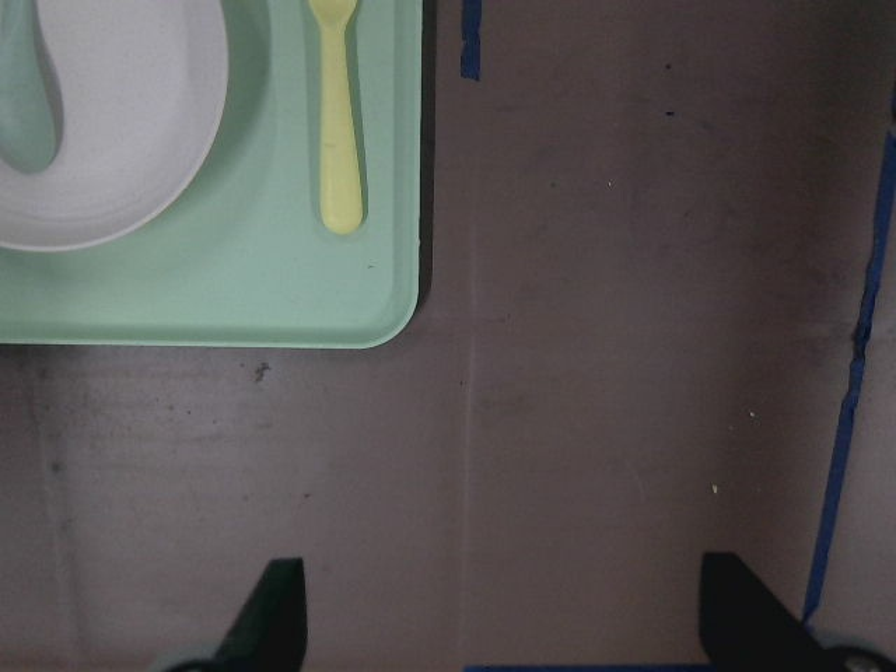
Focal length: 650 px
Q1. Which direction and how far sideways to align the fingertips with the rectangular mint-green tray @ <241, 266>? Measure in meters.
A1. left: 0.130 meters

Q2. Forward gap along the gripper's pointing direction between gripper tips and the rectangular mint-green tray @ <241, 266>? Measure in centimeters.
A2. 20.7 centimeters

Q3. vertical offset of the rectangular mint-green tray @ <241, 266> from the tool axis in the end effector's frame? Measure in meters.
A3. up: 0.076 meters

